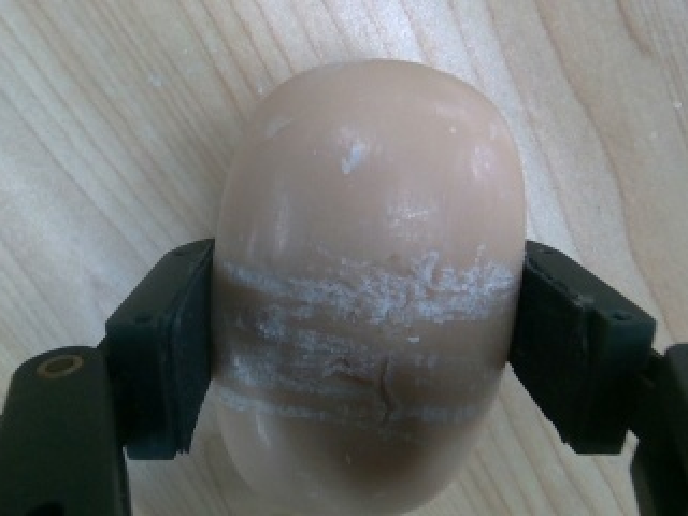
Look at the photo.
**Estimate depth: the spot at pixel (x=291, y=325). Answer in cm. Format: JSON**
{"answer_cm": 6.8}

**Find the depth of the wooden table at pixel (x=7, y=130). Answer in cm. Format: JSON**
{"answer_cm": 9.3}

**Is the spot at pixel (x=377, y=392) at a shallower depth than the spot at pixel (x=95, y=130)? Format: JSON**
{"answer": true}

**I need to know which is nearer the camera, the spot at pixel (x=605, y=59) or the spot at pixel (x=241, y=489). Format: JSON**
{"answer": "spot at pixel (x=605, y=59)"}

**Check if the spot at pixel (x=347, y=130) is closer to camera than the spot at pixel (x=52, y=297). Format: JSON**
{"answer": true}

